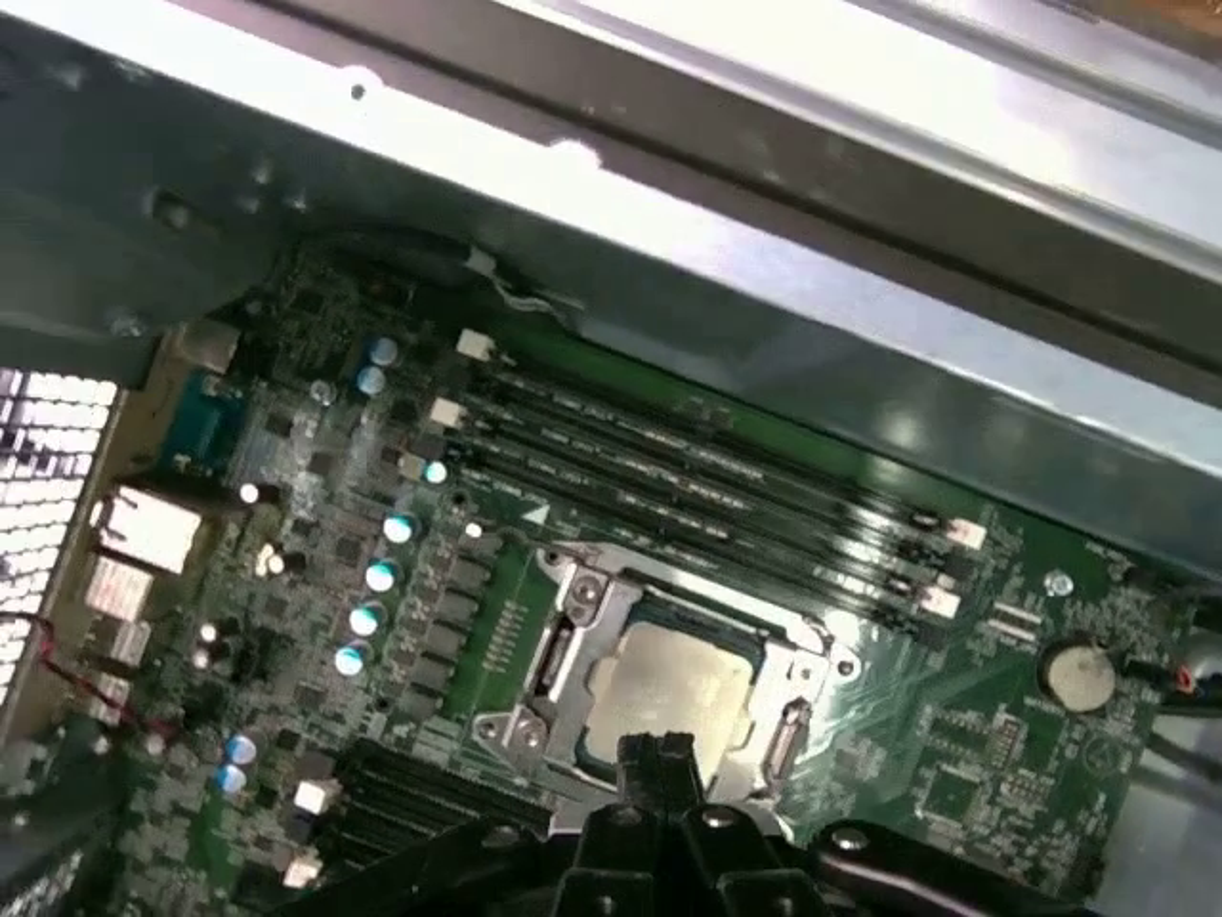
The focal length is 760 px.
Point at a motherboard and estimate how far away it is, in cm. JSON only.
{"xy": [485, 549], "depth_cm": 22.3}
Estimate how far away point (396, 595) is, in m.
0.23
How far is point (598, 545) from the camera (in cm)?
22.8
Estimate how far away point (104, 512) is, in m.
0.20
